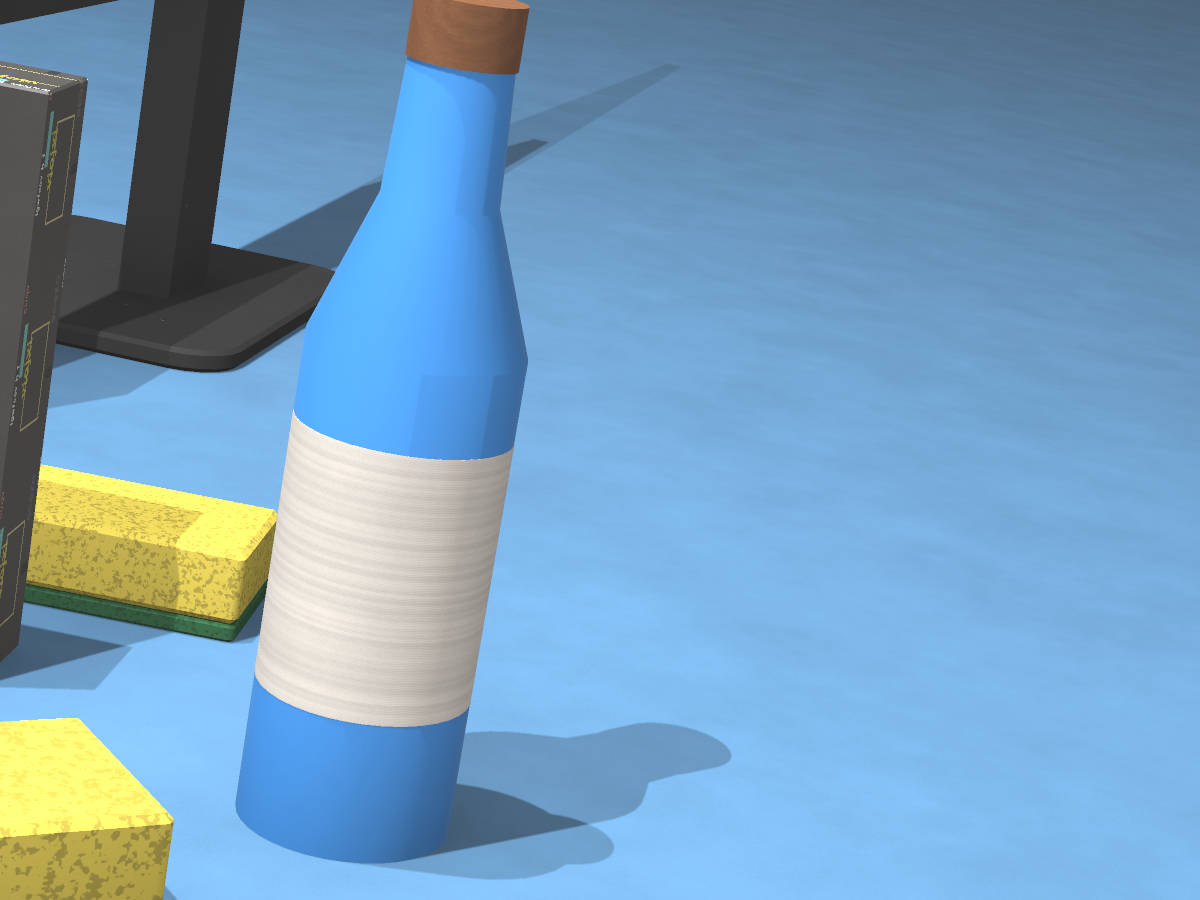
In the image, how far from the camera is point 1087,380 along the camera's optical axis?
4.953 feet

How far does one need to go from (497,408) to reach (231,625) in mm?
201

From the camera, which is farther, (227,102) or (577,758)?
(227,102)

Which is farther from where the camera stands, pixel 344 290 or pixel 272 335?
pixel 272 335

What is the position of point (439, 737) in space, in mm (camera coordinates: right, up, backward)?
(-43, -78, -748)

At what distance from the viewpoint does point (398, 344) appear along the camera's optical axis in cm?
71.0

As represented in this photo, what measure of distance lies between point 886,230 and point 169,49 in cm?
72.4

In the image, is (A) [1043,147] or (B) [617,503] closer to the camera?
(B) [617,503]

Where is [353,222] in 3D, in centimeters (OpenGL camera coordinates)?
(-14.1, 13.0, -158.0)

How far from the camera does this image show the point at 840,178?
205.0 centimetres

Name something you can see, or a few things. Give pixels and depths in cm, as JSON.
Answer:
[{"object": "sponge", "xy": [148, 554], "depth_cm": 88.6}]

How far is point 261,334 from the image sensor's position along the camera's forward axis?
1.252 metres

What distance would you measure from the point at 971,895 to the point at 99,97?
118.4 cm

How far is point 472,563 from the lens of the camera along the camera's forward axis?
28.96 inches

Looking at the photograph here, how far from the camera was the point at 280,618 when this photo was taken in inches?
29.12

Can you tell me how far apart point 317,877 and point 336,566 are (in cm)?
8.3

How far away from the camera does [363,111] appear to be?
196.8 centimetres

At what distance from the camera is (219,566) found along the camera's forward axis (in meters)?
0.884
